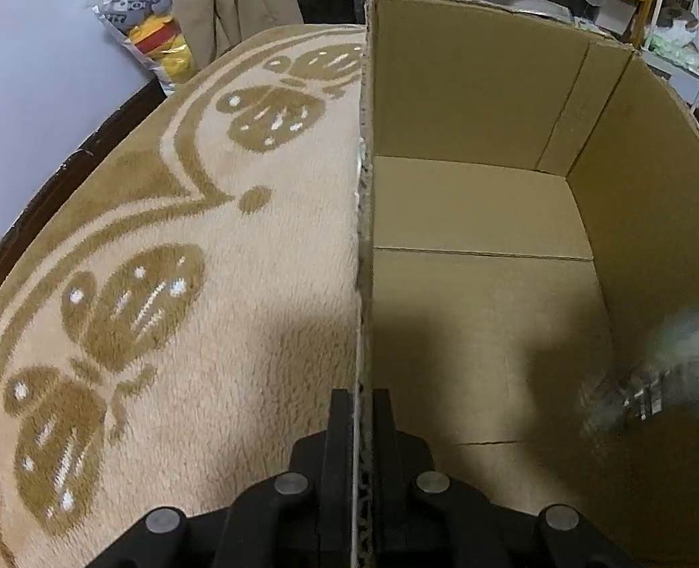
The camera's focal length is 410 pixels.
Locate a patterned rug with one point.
111,287
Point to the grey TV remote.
No grey TV remote in view.
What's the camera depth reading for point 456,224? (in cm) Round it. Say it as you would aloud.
Twenty-two centimetres.
